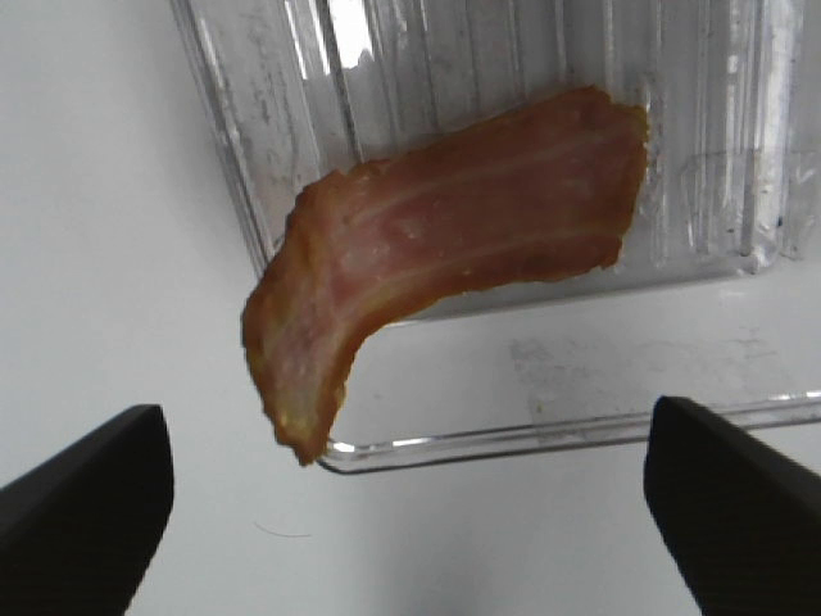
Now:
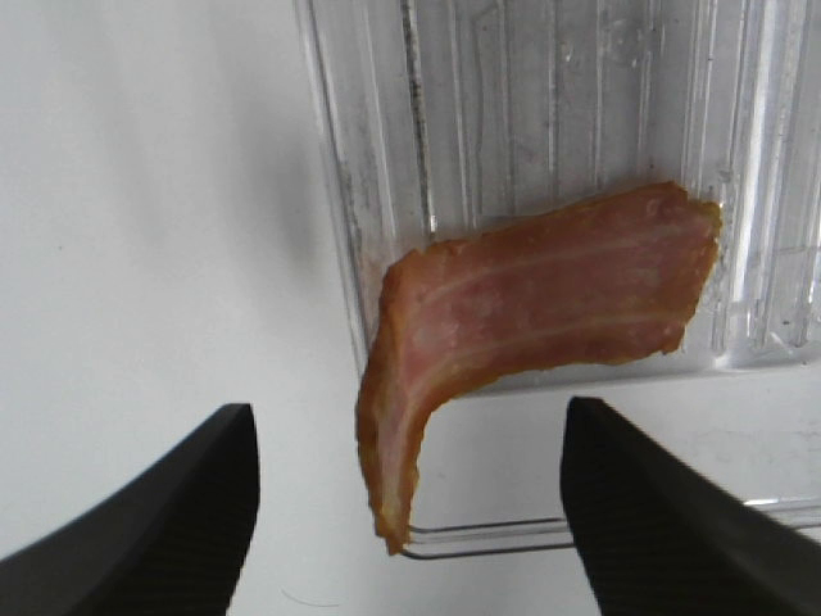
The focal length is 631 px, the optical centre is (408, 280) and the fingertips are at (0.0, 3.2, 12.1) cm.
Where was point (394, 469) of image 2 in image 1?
[307, 383]
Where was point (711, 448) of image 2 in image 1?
[647, 359]
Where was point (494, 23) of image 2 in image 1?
out of view
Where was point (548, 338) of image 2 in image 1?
[483, 257]
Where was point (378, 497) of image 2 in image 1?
[273, 405]
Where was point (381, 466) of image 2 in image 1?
[277, 375]
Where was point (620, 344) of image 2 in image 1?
[557, 260]
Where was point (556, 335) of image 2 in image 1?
[490, 254]
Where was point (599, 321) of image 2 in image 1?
[534, 237]
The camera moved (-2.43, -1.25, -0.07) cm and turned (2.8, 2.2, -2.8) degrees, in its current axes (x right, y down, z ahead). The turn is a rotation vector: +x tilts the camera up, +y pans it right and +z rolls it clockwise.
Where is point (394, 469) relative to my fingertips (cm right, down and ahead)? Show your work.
Same point in image 1: (307, 383)
Lens distortion: small
With the camera's turn undone = (307, 383) rotated by (-2.8, -2.2, 2.8) degrees = (275, 410)
Shift in x = 275 - 394 = -119 px
Pixels from centre = 275 - 408 = -133 px
Depth = (focal length * move right - pixels from centre * move ahead) / shift = (631 * (-2.43) - (-133) * (-0.07)) / (-119) = (-1533.33 - 9.31) / (-119) = -1542.64 / (-119) = 13.0 cm
Right of the camera = (x - centre x) * depth / focal length = (394 - 408) * 13.0 / 631 = -0.3 cm
Down from the camera = (y - centre y) * depth / focal length = (469 - 280) * 13.0 / 631 = 3.9 cm
Offset = (right, down, depth) - fingertips = (-0.3, 3.9, 13.0) - (0.0, 3.2, 12.1) = (-0.3, 0.7, 0.9) cm
Would the fingertips close on that exact spot? maybe
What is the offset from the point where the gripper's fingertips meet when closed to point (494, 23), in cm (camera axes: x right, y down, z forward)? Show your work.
Same point in image 1: out of view, so can't triangulate
Depth by eye ~ 14.6 cm
Right of the camera = (x - centre x) * depth / focal length = (494 - 408) * 14.6 / 631 = 2.0 cm
Down from the camera = (y - centre y) * depth / focal length = (23 - 280) * 14.6 / 631 = -5.9 cm
Offset = (right, down, depth) - fingertips = (2.0, -5.9, 14.6) - (0.0, 3.2, 12.1) = (2.0, -9.1, 2.5) cm
Would the fingertips close on that exact spot? no
